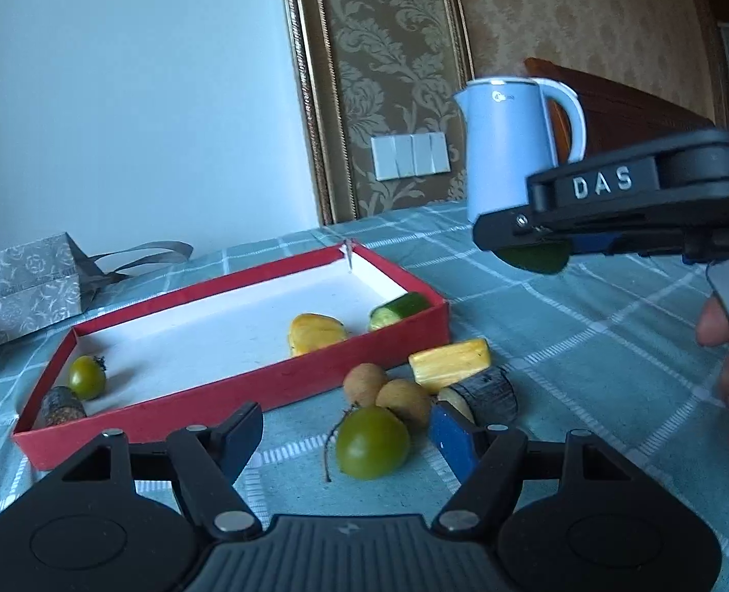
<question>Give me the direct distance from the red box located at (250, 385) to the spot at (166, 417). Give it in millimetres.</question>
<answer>55</answer>
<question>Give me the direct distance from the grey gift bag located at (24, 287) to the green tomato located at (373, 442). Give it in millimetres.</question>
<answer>528</answer>
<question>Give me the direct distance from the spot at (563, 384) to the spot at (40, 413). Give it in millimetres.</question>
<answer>369</answer>
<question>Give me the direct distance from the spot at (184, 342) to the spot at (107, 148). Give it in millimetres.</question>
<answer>563</answer>
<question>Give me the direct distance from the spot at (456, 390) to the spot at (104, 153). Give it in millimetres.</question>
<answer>777</answer>
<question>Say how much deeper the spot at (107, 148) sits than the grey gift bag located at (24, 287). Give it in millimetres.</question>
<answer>222</answer>
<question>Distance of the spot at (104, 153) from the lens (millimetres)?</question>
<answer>599</answer>
